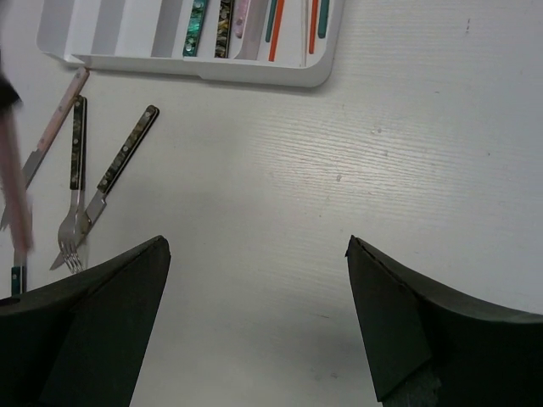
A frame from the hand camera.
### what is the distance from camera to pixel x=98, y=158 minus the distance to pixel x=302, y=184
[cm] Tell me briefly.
The depth of pixel x=98, y=158 exceeds that of pixel x=302, y=184 by 7.1 centimeters.

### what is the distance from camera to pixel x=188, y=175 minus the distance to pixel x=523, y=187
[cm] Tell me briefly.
The depth of pixel x=188, y=175 exceeds that of pixel x=523, y=187 by 8.8 centimeters.

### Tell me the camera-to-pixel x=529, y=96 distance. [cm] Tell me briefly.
Measured from the camera, pixel x=529, y=96 is 26.9 centimeters away.

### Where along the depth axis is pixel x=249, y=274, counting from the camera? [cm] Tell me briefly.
The z-distance from the camera to pixel x=249, y=274 is 32.9 centimeters.

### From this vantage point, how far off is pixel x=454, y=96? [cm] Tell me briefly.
The distance from the camera to pixel x=454, y=96 is 28.5 centimeters.

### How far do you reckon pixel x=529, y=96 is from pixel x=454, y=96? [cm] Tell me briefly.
Going straight from pixel x=529, y=96 to pixel x=454, y=96 covers 5.5 centimeters.

